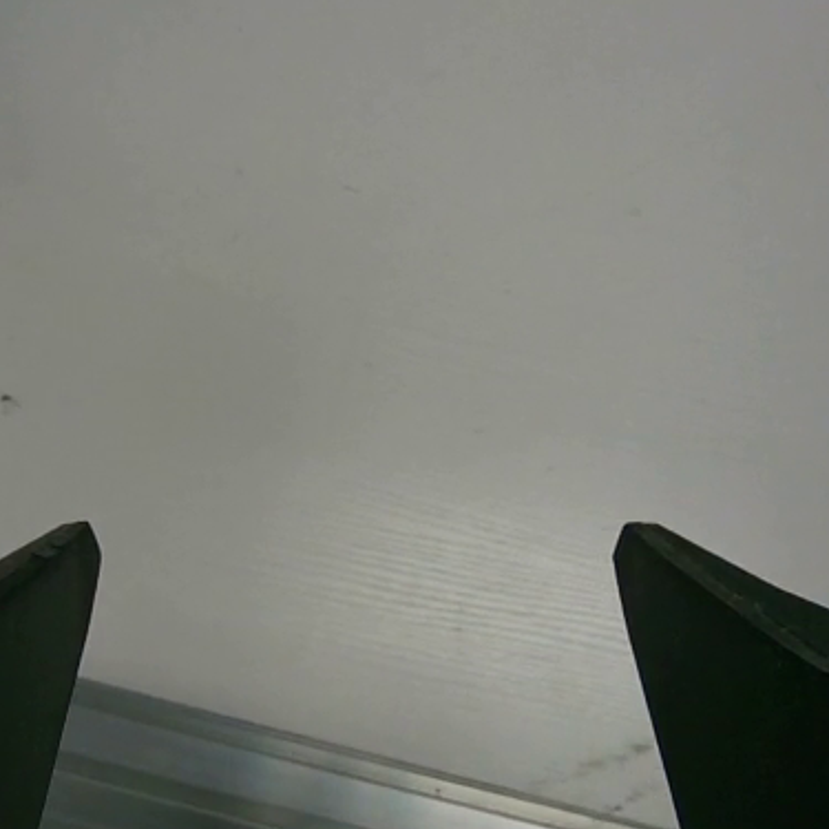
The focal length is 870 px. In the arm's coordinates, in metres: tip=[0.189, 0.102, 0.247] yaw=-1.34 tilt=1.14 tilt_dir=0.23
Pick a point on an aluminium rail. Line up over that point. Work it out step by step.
Aluminium rail: at (376, 807)
Spot straight below the gripper: (359, 621)
Error right in the image: about 0.007 m
Error up in the image: about -0.079 m
Image right, in the arm's axes = (cos(yaw), sin(yaw)) = (cos(-1.34), sin(-1.34)) = (0.229, -0.973)
Image up, in the arm's axes = (-sin(yaw), cos(yaw)) = (0.973, 0.229)
Move = error right * image right + error up * image up = 0.007 * (0.229, -0.973) + (-0.079) * (0.973, 0.229) = (-0.075, -0.025) m
New position = tip + move = (0.189, 0.102) + (-0.075, -0.025) = (0.114, 0.077) m
Length of the move = sqrt((-0.075)^2 + (-0.025)^2) = 0.079 m
Lined up before the move (within 0.02 m)? 0.079 >= 0.02, so no
